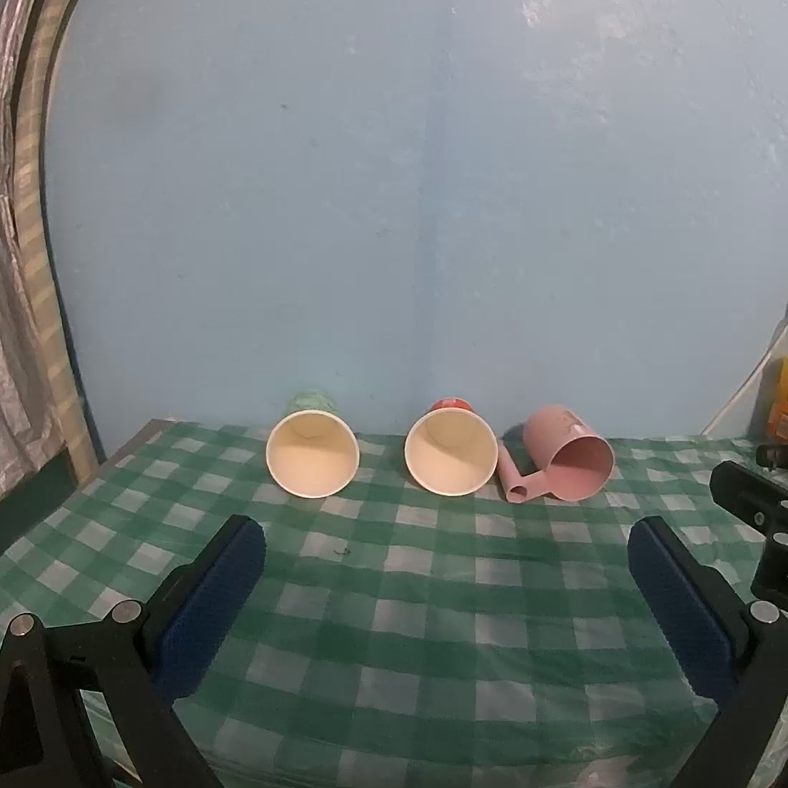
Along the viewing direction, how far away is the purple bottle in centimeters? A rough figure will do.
I can't see the purple bottle here.
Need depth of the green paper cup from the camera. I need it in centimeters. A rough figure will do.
approximately 42 cm
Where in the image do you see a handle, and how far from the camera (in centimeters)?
(519, 487), 42 cm
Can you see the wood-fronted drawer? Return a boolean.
false
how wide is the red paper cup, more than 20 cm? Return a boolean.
false
